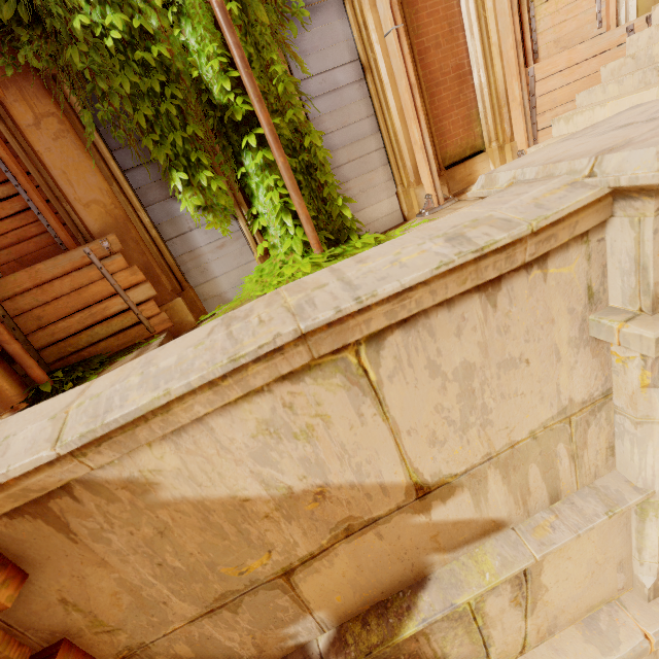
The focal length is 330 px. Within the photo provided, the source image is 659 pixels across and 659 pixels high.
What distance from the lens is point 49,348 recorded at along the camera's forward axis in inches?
194

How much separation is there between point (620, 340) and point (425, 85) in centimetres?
703

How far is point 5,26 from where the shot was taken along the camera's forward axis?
3.82 m

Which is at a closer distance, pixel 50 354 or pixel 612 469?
pixel 612 469

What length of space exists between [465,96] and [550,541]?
7698 mm

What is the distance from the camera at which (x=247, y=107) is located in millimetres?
4504

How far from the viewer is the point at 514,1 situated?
5492 mm

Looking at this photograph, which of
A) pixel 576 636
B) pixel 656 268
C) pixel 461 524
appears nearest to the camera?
pixel 656 268

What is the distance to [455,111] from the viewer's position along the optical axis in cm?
641

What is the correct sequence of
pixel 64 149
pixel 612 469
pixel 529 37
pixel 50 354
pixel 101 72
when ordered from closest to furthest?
pixel 612 469 → pixel 101 72 → pixel 64 149 → pixel 50 354 → pixel 529 37

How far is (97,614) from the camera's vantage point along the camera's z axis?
0.81m

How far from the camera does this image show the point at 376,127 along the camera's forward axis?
582cm

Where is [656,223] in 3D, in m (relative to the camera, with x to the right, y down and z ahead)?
(0.70, -0.23, 0.71)

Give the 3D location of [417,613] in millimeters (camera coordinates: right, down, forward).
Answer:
(271, 873, 1014)

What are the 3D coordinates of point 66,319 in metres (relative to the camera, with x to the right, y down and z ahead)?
(-3.90, -0.15, 4.89)

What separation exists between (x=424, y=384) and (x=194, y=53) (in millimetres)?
5465

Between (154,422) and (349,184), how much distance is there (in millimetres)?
6034

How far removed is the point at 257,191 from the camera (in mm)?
5051

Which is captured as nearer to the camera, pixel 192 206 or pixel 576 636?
pixel 576 636

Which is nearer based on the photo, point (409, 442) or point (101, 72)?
point (409, 442)

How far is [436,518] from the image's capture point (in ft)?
3.26

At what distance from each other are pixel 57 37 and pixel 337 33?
3815 mm

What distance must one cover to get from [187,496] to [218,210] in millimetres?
4903
